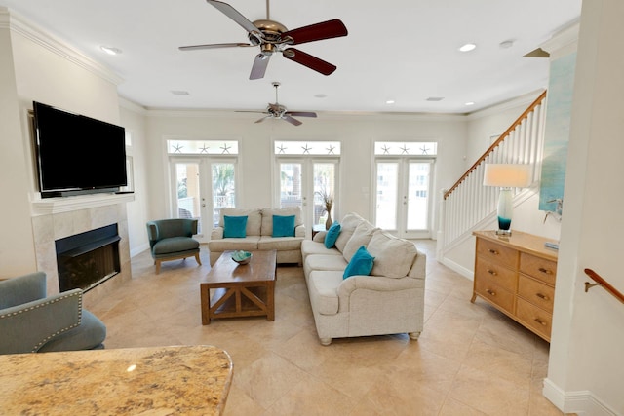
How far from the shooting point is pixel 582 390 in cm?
190

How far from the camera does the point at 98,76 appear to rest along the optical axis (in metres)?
3.64

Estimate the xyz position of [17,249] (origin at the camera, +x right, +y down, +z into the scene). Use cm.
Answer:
(-280, 40, 271)

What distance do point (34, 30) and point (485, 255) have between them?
5.11 meters

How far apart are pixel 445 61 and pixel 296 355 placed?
3.71m

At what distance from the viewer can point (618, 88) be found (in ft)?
5.63

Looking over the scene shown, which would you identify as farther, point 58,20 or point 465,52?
point 465,52

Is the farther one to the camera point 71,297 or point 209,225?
point 209,225

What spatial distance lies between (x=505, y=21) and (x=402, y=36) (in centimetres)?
91

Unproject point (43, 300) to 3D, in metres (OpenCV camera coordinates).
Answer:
(-1.72, 0.59, 1.82)

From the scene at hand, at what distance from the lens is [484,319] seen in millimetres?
3105

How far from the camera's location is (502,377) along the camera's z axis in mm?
2215

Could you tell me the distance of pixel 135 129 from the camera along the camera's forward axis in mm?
5590

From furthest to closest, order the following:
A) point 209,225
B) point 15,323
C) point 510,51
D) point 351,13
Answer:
1. point 209,225
2. point 510,51
3. point 351,13
4. point 15,323

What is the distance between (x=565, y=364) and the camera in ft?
6.20

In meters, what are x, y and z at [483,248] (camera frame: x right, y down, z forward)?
(1.97, 0.47, 3.28)

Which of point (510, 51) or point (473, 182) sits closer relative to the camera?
point (510, 51)

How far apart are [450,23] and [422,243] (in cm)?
485

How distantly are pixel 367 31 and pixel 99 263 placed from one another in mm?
4229

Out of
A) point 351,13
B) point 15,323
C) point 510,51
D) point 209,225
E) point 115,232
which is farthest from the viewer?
point 209,225

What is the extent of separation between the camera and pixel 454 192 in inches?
184

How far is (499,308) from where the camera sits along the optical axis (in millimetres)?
3006

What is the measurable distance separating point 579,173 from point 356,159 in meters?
4.86
